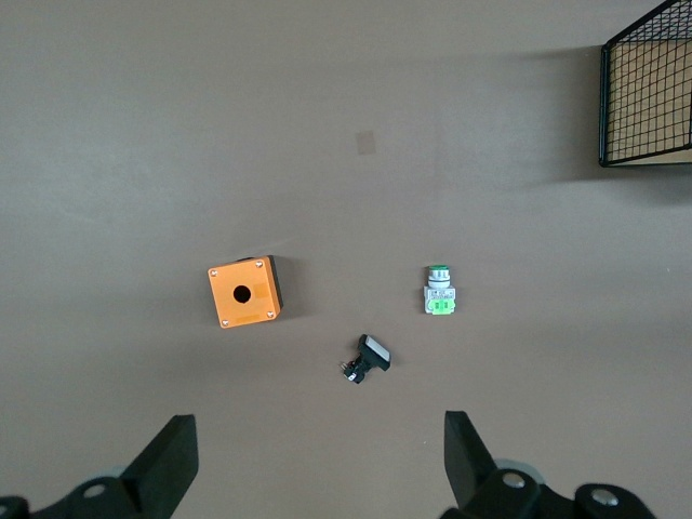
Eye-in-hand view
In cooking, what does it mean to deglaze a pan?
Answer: It means adding liquid to a hot pan to loosen the browned bits stuck to the bottom.
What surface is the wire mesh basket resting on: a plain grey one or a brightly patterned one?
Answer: A plain grey surface
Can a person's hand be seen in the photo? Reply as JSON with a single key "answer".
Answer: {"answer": "no"}
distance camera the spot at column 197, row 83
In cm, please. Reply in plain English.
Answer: Close to 54.6 cm.
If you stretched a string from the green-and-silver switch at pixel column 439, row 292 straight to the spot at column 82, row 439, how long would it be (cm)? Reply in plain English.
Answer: Estimated: 55.4 cm.
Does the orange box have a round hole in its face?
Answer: Yes, there is a dark round hole in the middle of its face.
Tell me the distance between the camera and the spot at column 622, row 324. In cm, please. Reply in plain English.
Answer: The depth is 58.7 cm.
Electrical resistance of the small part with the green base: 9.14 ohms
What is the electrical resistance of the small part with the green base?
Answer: Its electrical resistance is 9.14 ohms.
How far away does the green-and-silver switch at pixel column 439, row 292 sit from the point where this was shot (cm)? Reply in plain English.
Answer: Roughly 55.2 cm from the viewpoint.
